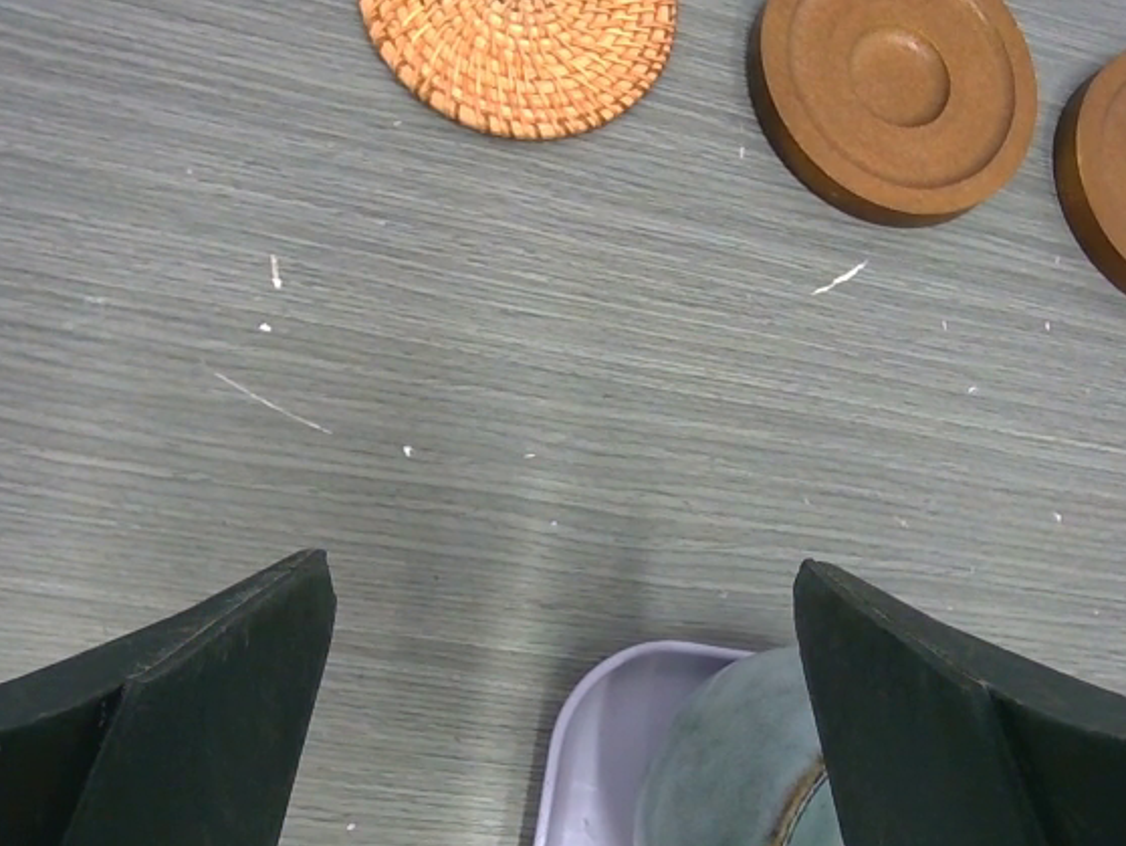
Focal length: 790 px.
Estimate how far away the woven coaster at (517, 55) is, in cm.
26.1
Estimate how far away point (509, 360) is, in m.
0.247
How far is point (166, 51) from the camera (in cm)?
24.1
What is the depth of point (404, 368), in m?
0.240
